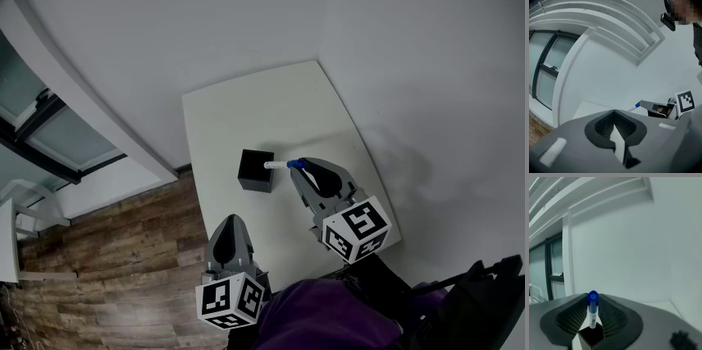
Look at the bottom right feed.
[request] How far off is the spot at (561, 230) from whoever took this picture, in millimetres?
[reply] Somewhere near 1048 millimetres.
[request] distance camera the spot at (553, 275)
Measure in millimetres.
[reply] 1207 millimetres from the camera.
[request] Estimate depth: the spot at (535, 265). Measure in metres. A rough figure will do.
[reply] Roughly 1.40 metres from the viewpoint.
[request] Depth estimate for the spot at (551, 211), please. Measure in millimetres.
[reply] I'd estimate 746 millimetres.
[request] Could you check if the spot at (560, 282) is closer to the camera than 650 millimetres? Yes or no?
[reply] no
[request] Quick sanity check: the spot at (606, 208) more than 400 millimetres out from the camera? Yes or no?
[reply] yes
